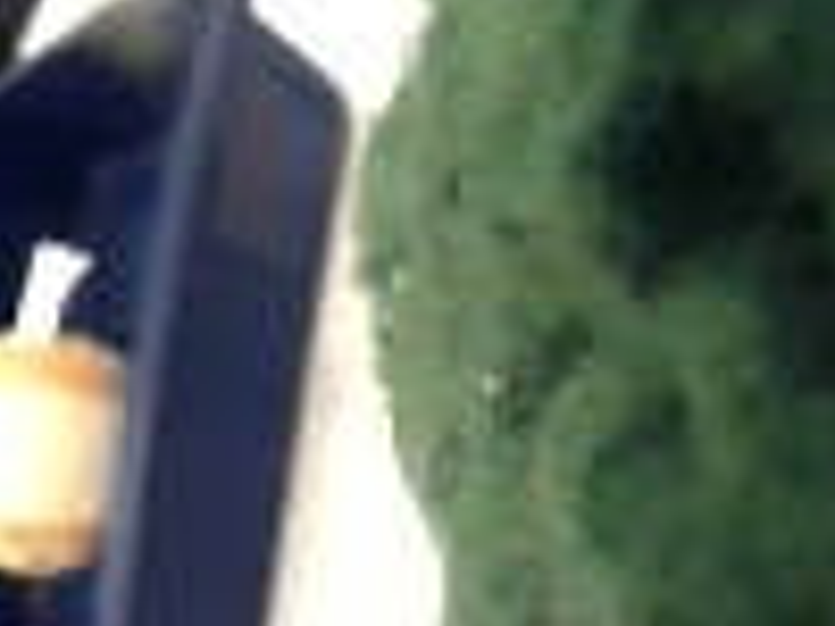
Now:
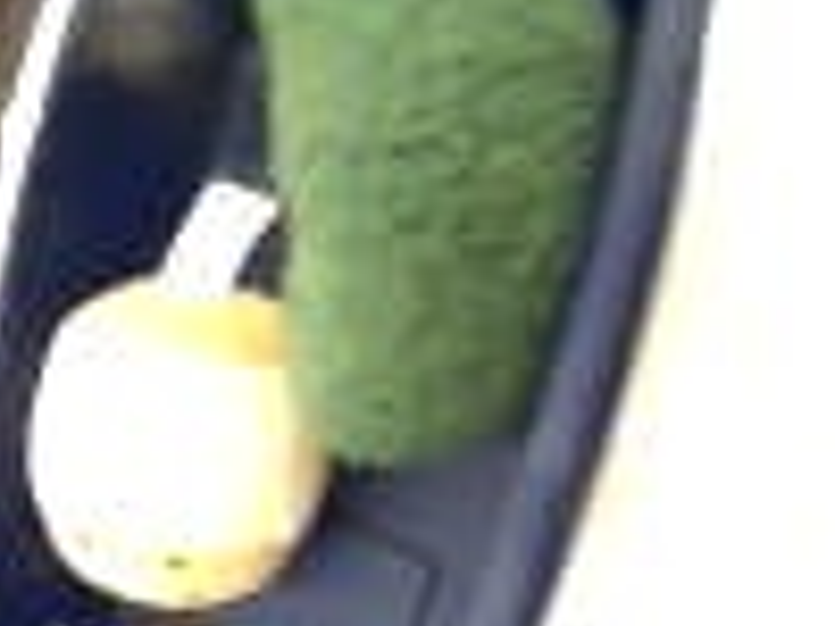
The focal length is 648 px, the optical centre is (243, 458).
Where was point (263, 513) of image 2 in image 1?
[64, 473]
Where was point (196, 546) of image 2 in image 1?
[17, 501]
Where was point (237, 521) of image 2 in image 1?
[45, 480]
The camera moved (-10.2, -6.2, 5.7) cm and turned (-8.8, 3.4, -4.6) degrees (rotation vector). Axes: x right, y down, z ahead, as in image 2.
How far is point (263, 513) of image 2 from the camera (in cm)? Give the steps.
In image 1: (64, 473)
Lens distortion: small
Without the rotation = (64, 473) rotated by (8.8, -3.4, 4.6) degrees = (23, 356)
Shift in x = 23 - 263 = -240 px
Pixels from centre = 23 - 243 = -220 px
Depth = (focal length * move right - pixels from centre * move ahead) / shift = (648 * (-10.2) - (-220) * 5.7) / (-240) = (-6609.6 - (-1254)) / (-240) = -5355.6 / (-240) = 22.3 cm
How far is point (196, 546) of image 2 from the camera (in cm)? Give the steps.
In image 1: (17, 501)
Lens distortion: small
Without the rotation = (17, 501) rotated by (8.8, -3.4, 4.6) degrees = (-27, 381)
Shift in x = -27 - 196 = -223 px
Pixels from centre = -27 - 243 = -270 px
Depth = (focal length * move right - pixels from centre * move ahead) / shift = (648 * (-10.2) - (-270) * 5.7) / (-223) = (-6609.6 - (-1539)) / (-223) = -5070.6 / (-223) = 22.7 cm
